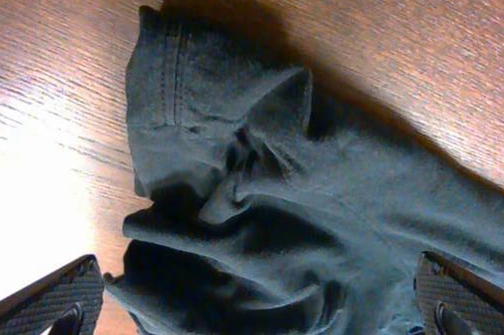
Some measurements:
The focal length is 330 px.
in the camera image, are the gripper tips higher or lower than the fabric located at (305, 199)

lower

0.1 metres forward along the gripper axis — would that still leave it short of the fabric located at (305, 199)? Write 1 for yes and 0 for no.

0

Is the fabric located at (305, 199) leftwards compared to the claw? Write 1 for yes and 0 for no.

0

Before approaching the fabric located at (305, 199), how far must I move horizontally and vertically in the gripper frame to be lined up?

right 0.026 metres / down 0.031 metres

